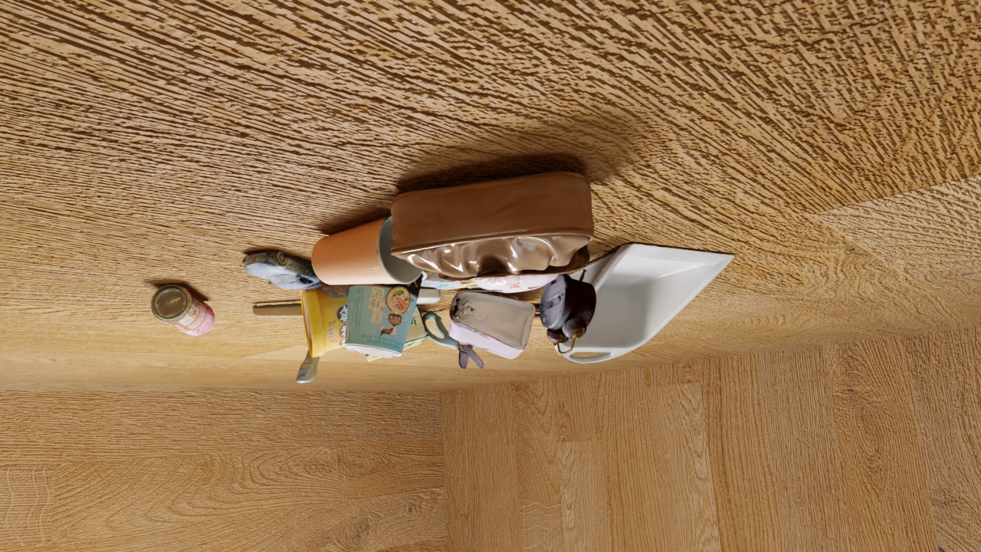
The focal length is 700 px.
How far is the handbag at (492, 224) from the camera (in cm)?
70.6
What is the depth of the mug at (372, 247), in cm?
80.8
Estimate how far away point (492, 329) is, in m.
1.21
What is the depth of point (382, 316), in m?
0.91
